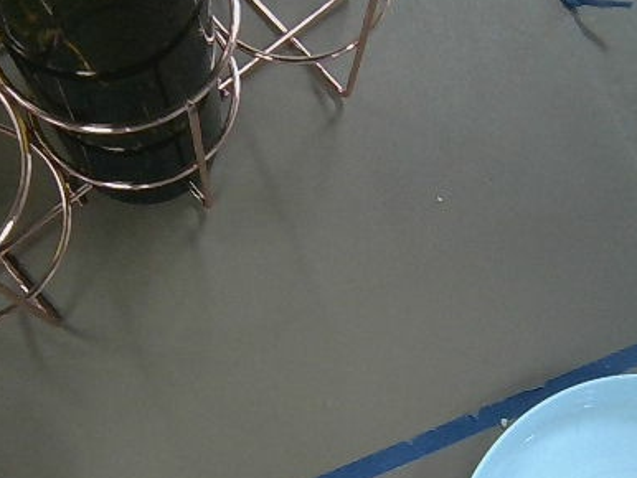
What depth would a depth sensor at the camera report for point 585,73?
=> 402 mm.
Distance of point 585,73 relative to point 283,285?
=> 190 mm.
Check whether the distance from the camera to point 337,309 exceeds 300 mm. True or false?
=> True.
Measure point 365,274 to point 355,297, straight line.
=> 12 mm.
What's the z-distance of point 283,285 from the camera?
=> 356 mm.
